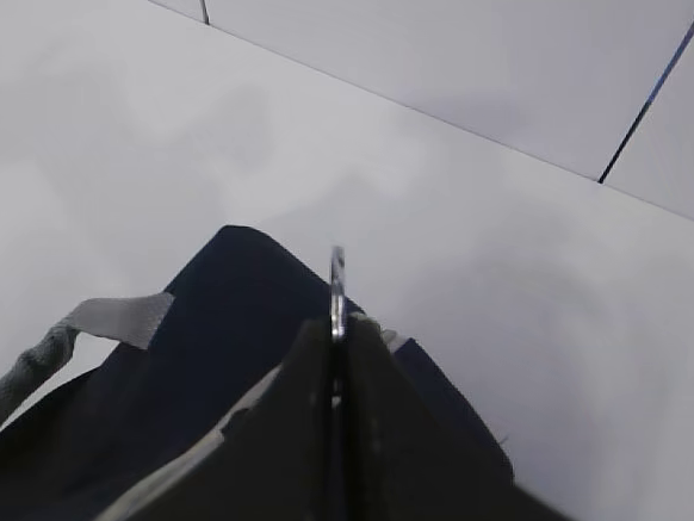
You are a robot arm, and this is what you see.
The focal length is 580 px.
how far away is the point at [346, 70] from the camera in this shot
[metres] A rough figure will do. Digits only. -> 0.52
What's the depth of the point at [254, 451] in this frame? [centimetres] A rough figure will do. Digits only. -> 7
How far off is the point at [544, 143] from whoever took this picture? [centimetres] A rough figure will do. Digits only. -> 47
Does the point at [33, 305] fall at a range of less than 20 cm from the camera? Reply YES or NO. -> NO.
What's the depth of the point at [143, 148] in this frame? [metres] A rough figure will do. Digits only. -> 0.49
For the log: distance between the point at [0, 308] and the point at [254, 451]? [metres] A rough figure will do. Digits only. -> 0.41
